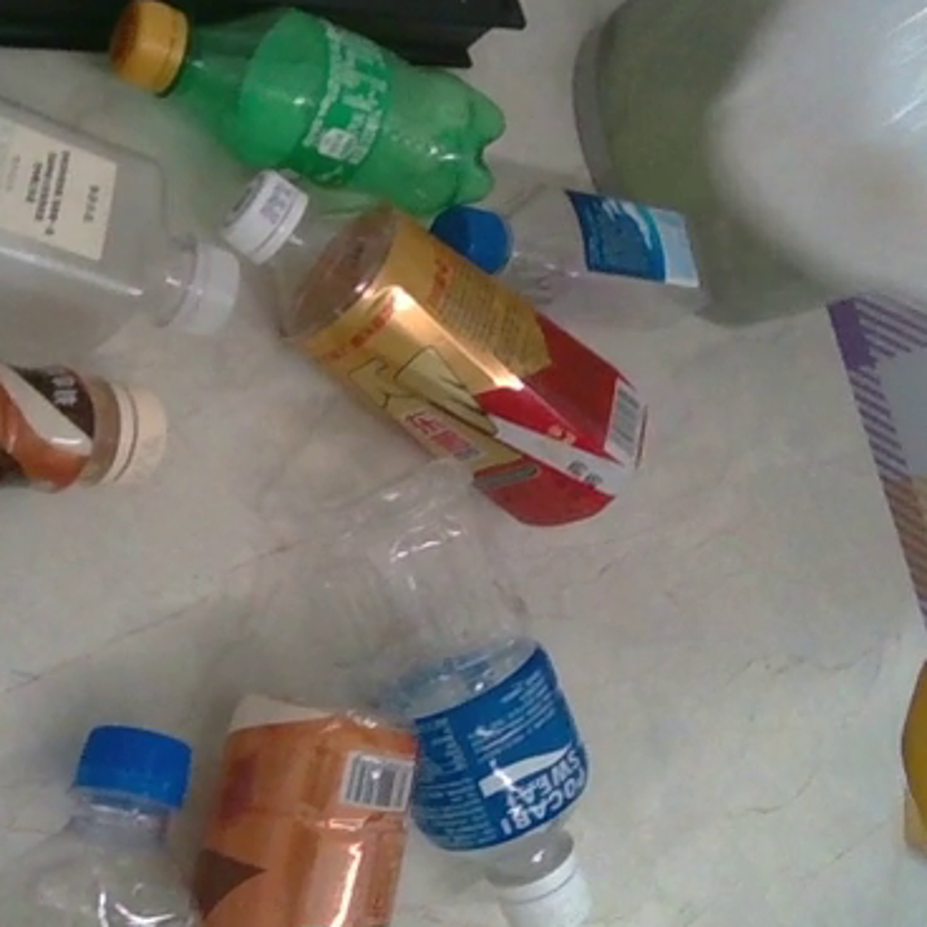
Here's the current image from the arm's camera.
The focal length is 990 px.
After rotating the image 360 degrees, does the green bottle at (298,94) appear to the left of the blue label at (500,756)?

yes

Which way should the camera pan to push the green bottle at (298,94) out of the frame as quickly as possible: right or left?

right

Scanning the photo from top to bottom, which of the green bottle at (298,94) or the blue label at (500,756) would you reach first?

the green bottle

